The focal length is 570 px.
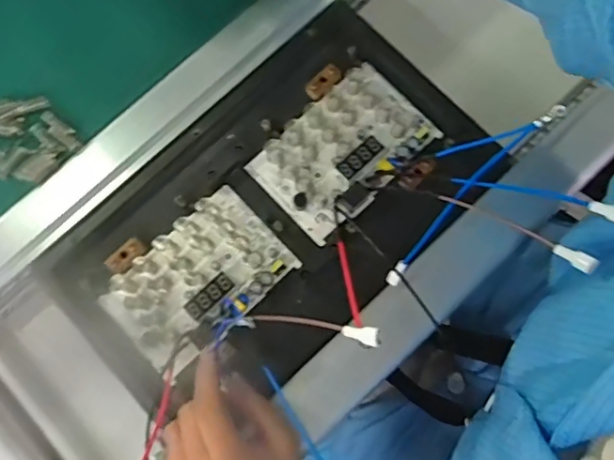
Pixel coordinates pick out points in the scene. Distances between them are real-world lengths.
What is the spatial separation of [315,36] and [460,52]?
0.204 m

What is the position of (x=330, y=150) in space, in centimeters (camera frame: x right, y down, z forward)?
(1.9, -6.5, 47.1)

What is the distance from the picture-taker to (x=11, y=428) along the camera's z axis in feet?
1.681

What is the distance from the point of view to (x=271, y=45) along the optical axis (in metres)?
0.513

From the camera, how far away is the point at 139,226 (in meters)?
0.452

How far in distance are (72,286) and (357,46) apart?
0.302 m

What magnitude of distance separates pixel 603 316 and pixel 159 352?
305 millimetres

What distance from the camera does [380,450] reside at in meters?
0.599

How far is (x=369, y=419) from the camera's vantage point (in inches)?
24.09

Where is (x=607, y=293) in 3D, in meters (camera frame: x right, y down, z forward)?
(0.163, 0.034, 0.312)

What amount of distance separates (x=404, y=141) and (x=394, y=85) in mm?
52

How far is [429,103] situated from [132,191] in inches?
10.05

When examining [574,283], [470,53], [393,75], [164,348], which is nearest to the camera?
[574,283]

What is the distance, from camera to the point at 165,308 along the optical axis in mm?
445

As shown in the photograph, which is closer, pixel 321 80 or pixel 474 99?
pixel 321 80

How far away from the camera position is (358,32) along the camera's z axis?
481 mm

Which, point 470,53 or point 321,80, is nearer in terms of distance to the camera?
point 321,80

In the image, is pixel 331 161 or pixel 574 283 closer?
pixel 574 283

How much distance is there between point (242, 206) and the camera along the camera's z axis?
467mm

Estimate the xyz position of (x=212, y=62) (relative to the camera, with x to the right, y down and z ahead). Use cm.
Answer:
(-8.4, -14.8, 50.6)

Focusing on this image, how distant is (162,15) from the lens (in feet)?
1.802

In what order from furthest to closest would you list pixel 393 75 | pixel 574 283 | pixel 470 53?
pixel 470 53
pixel 393 75
pixel 574 283

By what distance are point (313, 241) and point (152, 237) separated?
0.127 m
